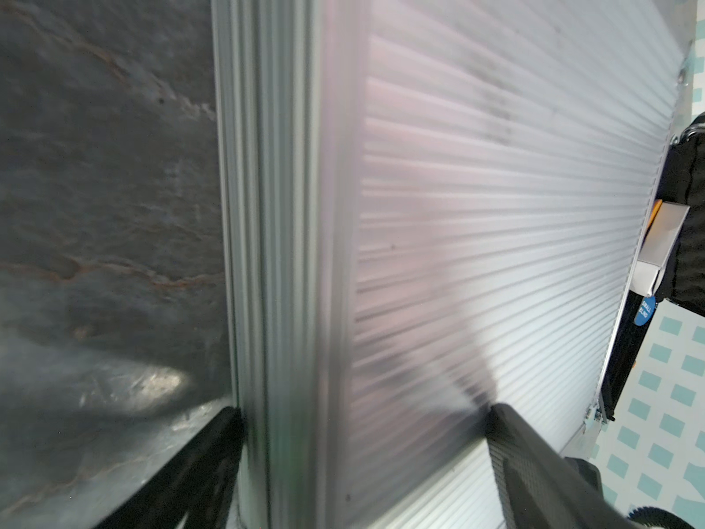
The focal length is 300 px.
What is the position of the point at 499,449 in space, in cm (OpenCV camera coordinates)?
(4.1, 4.8, 8.2)

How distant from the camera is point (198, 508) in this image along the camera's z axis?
81 mm

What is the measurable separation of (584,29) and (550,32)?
0.02 metres

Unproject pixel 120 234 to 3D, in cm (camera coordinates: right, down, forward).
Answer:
(-6.0, -0.7, 8.0)

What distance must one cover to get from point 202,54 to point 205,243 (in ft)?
0.16

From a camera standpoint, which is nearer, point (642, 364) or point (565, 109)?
point (565, 109)

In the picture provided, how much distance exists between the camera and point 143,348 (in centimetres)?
8.9

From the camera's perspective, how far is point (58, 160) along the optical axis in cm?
7.0

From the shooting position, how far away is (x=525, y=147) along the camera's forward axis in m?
0.07

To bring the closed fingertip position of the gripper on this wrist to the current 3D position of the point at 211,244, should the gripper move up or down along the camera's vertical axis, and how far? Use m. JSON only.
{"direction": "up", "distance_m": 0.054}

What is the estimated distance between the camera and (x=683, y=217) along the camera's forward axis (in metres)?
0.29

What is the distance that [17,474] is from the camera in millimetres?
81

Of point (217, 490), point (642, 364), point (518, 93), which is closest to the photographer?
point (518, 93)

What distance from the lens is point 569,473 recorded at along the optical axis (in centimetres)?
6.1

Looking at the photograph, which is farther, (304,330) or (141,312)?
(141,312)

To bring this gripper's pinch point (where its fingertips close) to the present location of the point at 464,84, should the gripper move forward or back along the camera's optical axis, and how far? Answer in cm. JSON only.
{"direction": "back", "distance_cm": 4.1}

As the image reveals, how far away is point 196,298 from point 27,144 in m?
0.05

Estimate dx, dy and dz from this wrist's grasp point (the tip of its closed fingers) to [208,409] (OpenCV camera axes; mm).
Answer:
(-53, -2, 8)

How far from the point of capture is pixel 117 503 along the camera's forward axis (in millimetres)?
96

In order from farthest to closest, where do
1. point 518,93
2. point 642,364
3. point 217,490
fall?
1. point 642,364
2. point 217,490
3. point 518,93

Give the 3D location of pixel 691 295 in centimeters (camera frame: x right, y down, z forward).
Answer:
(48.4, 4.2, 40.1)

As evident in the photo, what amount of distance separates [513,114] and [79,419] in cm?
13.4

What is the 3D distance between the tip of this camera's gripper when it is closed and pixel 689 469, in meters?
0.83

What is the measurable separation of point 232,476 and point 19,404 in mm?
56

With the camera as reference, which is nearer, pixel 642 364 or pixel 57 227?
pixel 57 227

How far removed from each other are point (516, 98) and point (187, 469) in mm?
111

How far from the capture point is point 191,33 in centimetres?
7.8
